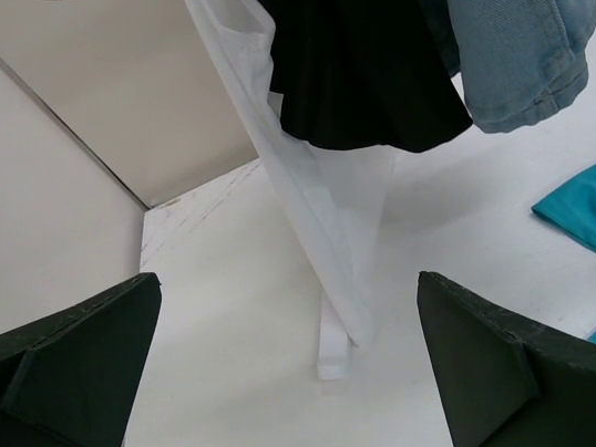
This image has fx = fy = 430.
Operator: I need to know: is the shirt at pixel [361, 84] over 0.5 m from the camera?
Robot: no
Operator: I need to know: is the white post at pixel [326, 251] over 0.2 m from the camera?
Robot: yes
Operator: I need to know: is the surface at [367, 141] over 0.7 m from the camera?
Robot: no
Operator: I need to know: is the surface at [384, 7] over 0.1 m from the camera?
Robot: yes
